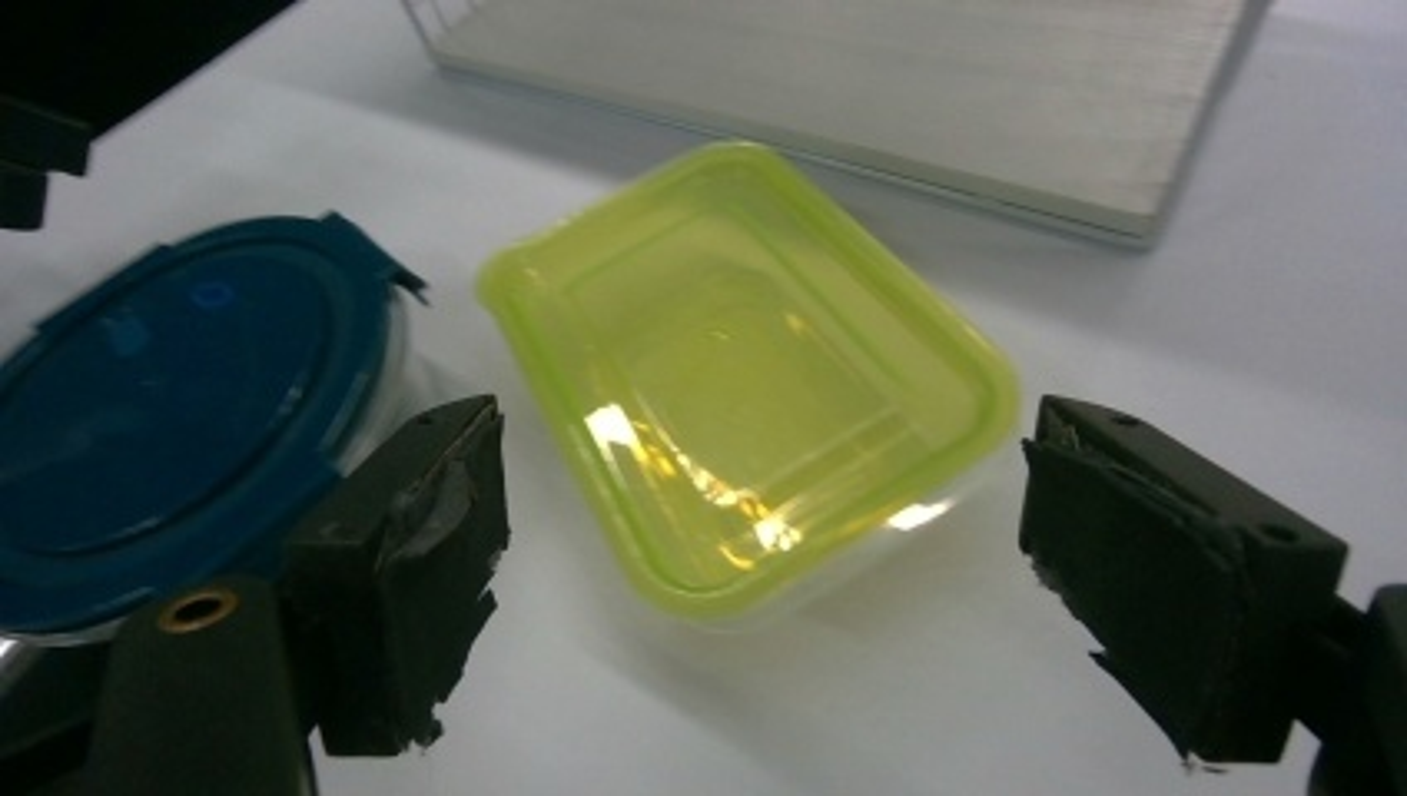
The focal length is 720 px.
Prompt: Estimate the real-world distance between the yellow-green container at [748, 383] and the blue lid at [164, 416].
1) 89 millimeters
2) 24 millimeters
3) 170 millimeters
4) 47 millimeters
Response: 3)

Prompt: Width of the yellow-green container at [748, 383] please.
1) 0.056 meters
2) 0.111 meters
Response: 2)

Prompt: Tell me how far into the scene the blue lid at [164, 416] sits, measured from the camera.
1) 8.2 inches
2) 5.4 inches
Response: 1)

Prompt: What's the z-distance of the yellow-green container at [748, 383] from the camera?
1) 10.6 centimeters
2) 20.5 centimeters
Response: 2)

